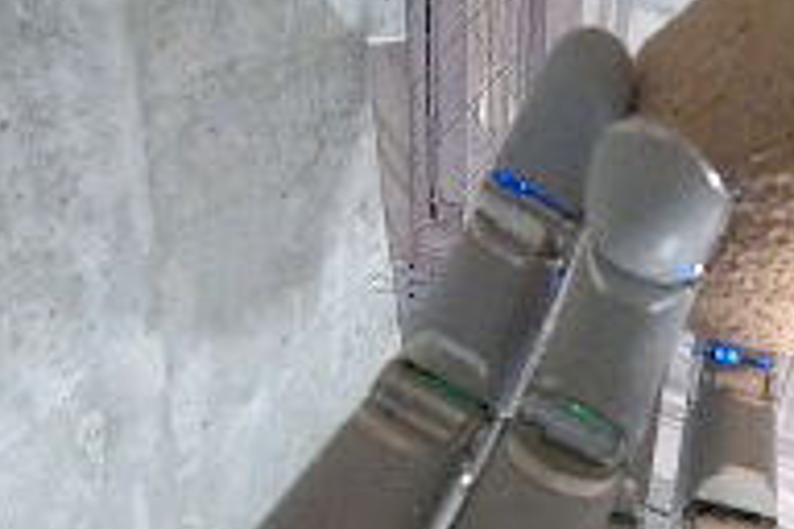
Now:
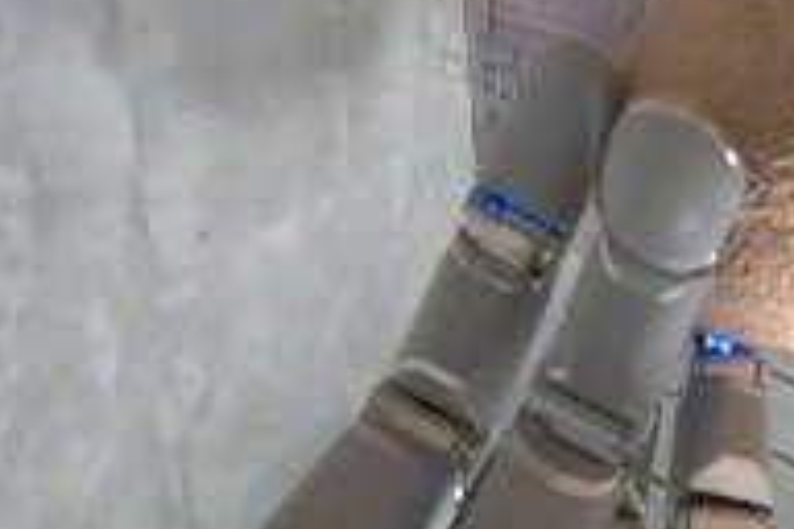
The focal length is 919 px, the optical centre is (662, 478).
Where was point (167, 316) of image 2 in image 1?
[181, 485]
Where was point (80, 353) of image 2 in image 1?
[127, 524]
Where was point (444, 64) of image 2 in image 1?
[366, 257]
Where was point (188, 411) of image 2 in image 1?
out of view
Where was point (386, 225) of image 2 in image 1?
[327, 381]
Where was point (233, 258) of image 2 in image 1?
[224, 433]
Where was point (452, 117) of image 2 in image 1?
[372, 292]
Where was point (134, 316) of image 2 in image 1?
[160, 490]
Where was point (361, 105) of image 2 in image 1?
[310, 304]
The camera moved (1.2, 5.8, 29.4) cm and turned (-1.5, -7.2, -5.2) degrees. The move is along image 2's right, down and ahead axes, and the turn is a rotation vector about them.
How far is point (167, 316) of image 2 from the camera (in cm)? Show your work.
In image 1: (181, 485)
Lens distortion: small, but non-square pixels can throw off triangulation
Estimated depth ~ 71.5 cm
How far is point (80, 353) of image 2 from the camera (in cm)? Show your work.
In image 1: (127, 524)
Lens distortion: small, but non-square pixels can throw off triangulation
Estimated depth ~ 65.8 cm
